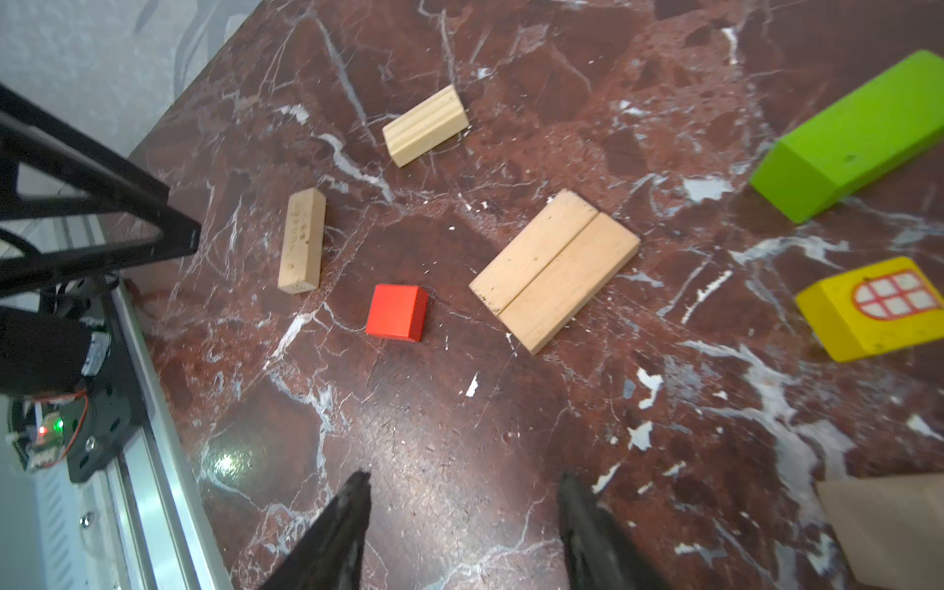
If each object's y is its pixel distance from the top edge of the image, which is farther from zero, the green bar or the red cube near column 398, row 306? the red cube
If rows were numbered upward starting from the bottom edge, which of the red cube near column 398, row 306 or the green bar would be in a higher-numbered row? the green bar
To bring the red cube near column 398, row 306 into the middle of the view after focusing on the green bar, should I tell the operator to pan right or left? left
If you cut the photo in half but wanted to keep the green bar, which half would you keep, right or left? right
